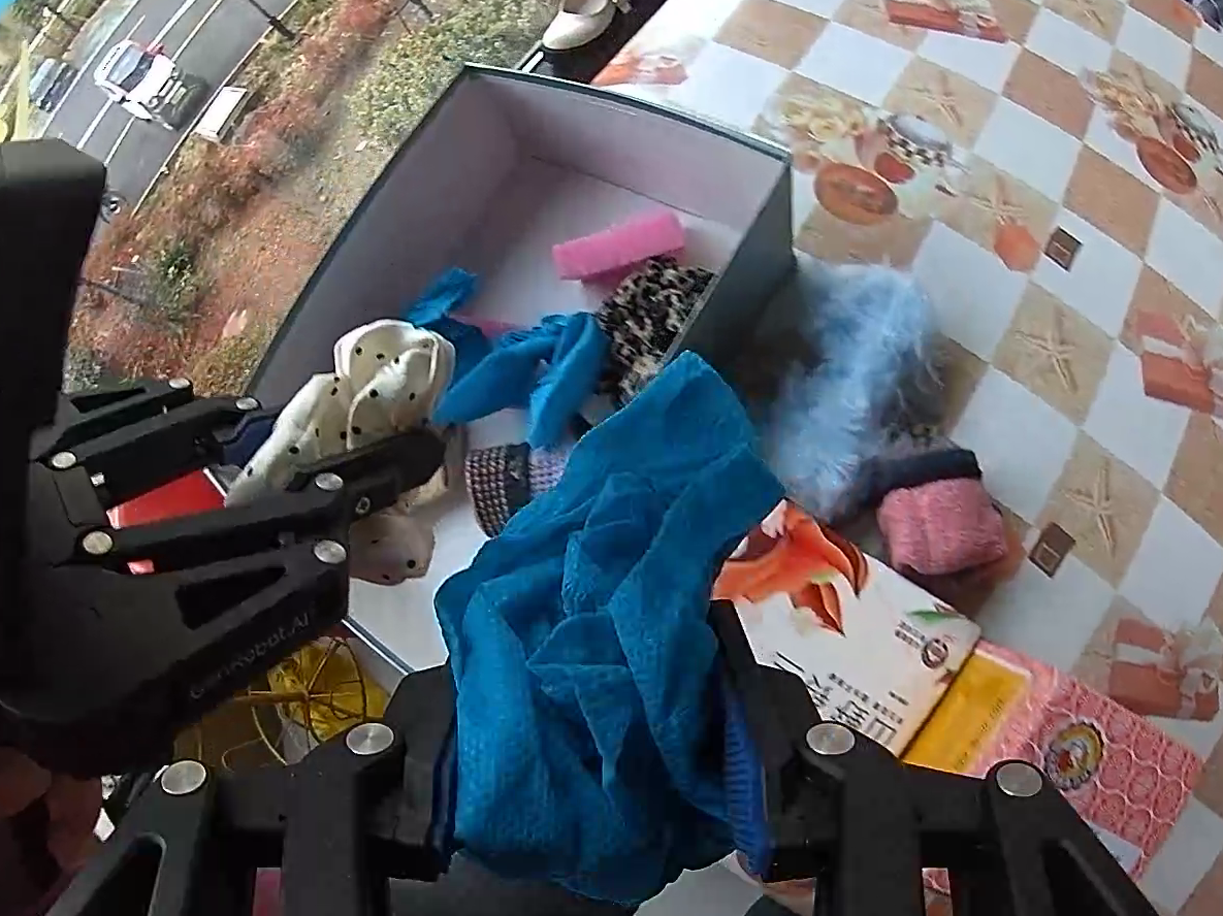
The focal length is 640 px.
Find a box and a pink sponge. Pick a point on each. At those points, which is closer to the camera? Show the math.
Box: at (514, 165), depth ~ 40.3 cm
Pink sponge: at (651, 235), depth ~ 32.2 cm
Comparison: 32.2 < 40.3
Closer: pink sponge
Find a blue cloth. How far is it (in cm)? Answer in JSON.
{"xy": [583, 650], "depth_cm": 9.3}
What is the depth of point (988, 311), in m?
0.30
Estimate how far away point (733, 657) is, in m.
0.10
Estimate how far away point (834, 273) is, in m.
0.31
